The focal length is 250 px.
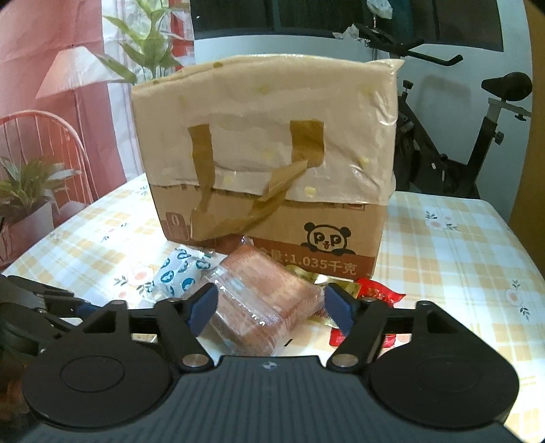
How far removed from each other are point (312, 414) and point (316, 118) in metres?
0.192

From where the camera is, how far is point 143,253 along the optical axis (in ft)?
1.089

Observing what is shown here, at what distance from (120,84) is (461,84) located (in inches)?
55.98

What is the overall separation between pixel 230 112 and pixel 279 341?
0.195 m

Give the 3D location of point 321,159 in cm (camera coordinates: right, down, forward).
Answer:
(4.2, -5.3, 20.1)

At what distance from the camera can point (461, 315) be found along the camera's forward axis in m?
0.185

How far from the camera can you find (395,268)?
263mm

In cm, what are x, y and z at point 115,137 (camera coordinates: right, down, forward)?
(-43.4, -24.7, 58.9)

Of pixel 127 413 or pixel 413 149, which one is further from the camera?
pixel 413 149

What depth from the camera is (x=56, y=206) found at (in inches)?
18.23

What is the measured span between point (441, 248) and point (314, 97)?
25.2 cm

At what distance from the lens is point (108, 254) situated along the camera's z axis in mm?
336

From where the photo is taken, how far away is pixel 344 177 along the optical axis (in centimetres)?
20.0

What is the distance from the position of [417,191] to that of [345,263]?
1.116 meters

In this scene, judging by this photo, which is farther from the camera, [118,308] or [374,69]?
[374,69]

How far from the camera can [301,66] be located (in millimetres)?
167

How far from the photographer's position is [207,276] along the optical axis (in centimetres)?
20.6

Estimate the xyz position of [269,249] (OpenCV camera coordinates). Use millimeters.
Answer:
(-1, 27, 277)

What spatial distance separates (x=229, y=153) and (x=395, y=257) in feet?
0.728

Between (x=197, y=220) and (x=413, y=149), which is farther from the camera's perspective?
(x=413, y=149)

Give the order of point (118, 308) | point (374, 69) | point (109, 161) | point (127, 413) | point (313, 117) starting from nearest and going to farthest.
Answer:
point (127, 413) < point (118, 308) < point (374, 69) < point (313, 117) < point (109, 161)

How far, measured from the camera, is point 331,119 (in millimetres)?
181

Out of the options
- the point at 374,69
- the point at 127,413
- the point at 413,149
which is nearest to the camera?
the point at 127,413
